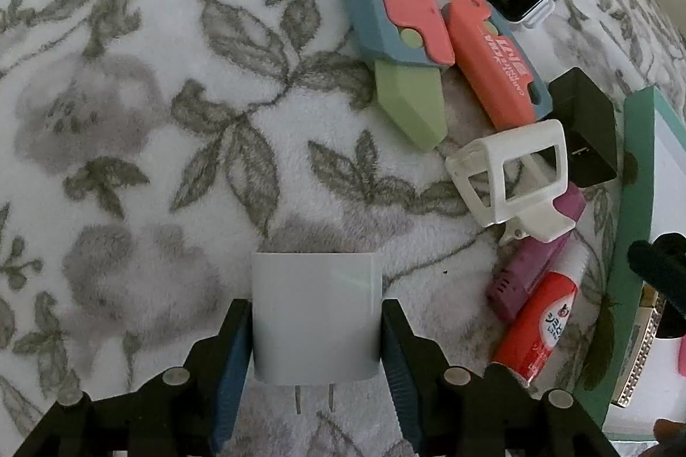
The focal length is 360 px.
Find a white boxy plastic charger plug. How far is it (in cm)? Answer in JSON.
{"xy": [316, 318], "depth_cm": 10.8}
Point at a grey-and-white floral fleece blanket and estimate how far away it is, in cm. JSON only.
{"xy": [78, 107], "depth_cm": 12.4}
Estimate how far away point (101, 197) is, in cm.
12.3
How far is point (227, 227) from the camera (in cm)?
13.0
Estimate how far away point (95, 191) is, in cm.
12.3
